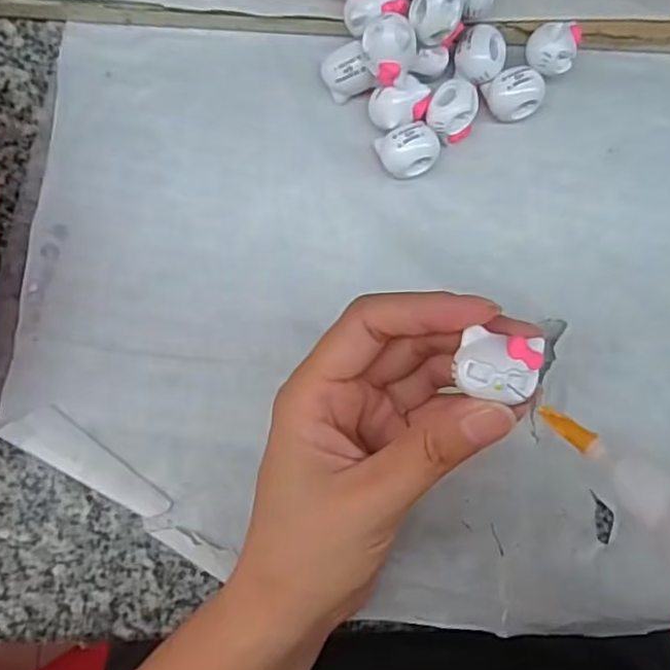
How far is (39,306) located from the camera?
28.2cm

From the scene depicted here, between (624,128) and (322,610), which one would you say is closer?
(322,610)

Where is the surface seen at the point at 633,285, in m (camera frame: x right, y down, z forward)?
(0.132, -0.022, 0.281)

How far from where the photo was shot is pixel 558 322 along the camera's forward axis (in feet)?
0.913

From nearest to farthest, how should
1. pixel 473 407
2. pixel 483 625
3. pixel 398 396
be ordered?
pixel 473 407 < pixel 398 396 < pixel 483 625

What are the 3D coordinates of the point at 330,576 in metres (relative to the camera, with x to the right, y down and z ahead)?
(-0.001, 0.072, 0.198)

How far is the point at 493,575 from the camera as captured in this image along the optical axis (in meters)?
0.271

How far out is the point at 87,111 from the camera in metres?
0.292

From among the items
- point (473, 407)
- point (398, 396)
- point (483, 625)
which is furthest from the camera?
point (483, 625)

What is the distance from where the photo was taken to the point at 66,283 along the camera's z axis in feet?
0.930

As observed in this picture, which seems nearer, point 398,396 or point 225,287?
point 398,396

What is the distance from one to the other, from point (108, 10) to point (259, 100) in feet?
0.244

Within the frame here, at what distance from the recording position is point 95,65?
0.961 feet

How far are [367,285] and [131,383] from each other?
0.106 meters

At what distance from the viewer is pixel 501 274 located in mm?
282

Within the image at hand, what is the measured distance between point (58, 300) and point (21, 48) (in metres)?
0.116

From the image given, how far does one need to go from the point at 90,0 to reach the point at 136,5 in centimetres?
1.9

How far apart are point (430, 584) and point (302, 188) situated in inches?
6.87

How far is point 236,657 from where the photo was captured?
8.46 inches

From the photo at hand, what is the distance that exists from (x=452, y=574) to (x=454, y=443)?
4.07 inches

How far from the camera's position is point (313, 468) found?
20.1cm

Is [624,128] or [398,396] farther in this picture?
[624,128]

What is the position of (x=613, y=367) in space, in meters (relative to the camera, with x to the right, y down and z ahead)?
(0.122, 0.014, 0.278)
